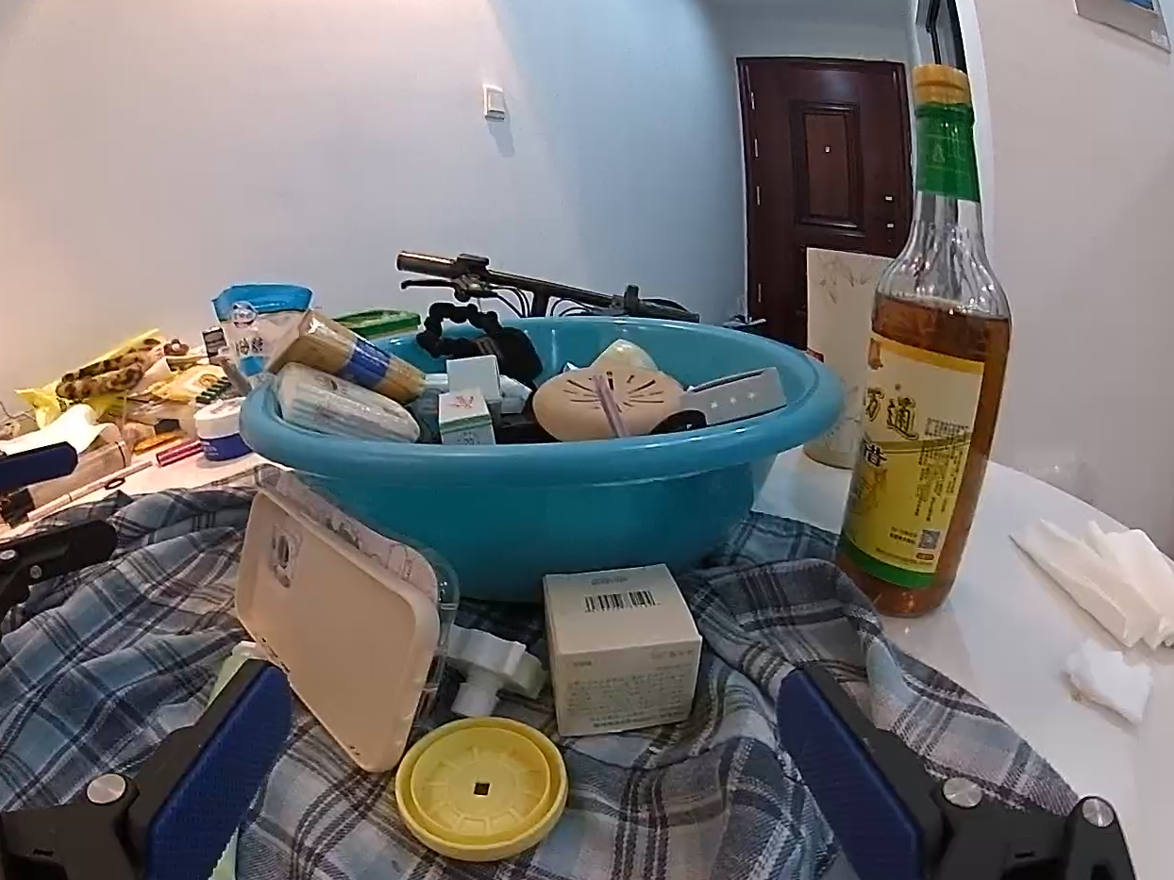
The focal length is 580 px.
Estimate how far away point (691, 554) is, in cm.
26.0
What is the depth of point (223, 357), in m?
0.598
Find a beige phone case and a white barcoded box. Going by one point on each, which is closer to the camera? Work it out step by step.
Beige phone case: pixel (335, 623), depth ≈ 21.9 cm
White barcoded box: pixel (620, 647), depth ≈ 19.0 cm
Depths: 19.0 < 21.9
Closer to the camera: white barcoded box
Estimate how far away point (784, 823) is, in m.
0.126
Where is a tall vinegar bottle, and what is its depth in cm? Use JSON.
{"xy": [930, 397], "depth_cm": 20.0}
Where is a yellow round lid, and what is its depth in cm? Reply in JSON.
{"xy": [481, 788], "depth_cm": 18.1}
